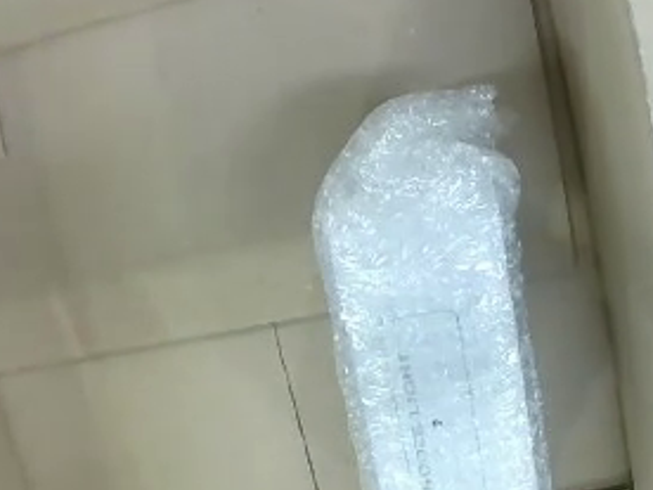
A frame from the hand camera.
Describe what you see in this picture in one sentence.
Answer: A long package wrapped in clear bubble wrap, with faint printing showing through, lies on a pale grey-beige surface with dark seam lines, next to a beige edge on the right.
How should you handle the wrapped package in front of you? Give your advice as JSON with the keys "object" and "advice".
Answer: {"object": "bubble-wrapped package", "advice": "Grip it gently but firmly around its body rather than by the loose wrap at the end, and set it down softly in case the contents are fragile."}
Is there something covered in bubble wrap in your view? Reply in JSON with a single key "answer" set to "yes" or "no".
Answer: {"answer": "yes"}
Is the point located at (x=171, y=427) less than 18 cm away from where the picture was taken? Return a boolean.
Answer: False
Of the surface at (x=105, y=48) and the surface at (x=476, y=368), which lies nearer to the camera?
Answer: surface at (x=476, y=368)
